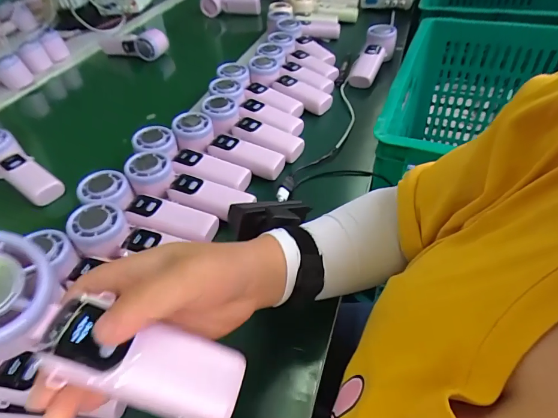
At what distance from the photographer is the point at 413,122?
0.811 meters

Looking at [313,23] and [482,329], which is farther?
[313,23]

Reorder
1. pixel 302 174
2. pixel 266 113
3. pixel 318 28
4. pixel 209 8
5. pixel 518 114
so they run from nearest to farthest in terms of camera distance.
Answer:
pixel 518 114 < pixel 302 174 < pixel 266 113 < pixel 318 28 < pixel 209 8

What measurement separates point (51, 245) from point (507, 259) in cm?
39.4

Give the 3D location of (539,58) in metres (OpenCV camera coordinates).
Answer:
(0.501, -0.288, 0.658)

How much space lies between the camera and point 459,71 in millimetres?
720

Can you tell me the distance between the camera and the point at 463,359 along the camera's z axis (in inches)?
7.34

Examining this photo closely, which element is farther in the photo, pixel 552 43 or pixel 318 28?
pixel 318 28

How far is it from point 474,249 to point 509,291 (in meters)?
0.039

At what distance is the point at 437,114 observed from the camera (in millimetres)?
835

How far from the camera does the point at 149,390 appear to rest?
0.186 m

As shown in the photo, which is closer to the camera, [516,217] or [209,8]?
[516,217]

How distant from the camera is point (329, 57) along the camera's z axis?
2.281 feet

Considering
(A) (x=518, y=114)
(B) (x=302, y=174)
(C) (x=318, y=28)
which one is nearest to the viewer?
(A) (x=518, y=114)

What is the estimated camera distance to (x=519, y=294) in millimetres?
176

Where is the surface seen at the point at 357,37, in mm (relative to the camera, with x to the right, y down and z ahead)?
(192, -419, 844)

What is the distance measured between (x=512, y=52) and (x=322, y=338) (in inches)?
26.65

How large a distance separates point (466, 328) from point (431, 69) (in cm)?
70.6

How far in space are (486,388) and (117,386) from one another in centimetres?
18.8

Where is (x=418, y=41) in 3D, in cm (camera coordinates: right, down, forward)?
(26.2, -31.6, 64.8)

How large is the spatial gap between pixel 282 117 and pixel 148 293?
409 mm

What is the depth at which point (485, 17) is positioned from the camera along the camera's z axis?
0.652 m

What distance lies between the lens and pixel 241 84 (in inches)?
22.91
